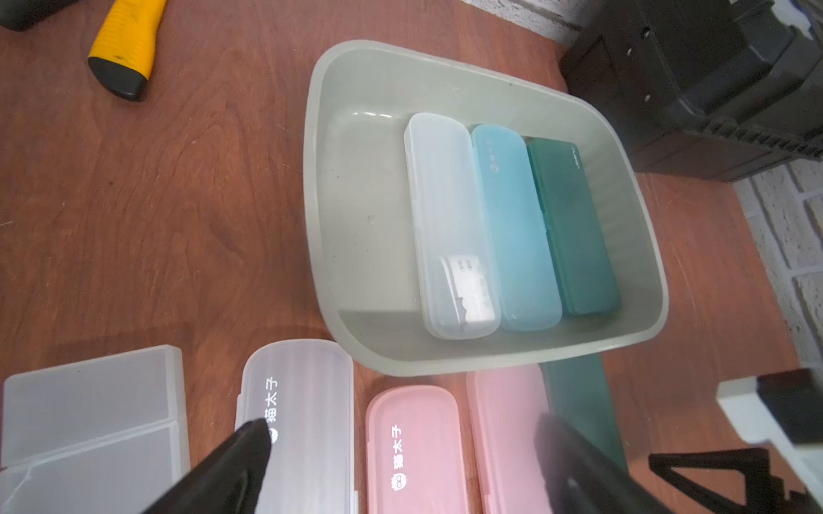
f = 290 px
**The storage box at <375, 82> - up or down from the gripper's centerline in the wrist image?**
Up

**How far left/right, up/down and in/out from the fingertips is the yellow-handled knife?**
0.216 m to the left, 0.121 m up, 0.199 m forward

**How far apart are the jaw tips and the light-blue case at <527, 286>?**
0.228 m

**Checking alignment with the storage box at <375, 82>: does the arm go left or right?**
Left

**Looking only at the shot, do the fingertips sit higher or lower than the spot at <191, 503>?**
Higher

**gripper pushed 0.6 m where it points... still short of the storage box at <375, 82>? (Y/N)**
N

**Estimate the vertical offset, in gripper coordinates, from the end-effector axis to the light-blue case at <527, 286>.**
0.061 m down

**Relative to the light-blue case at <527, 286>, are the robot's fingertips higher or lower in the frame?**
Lower

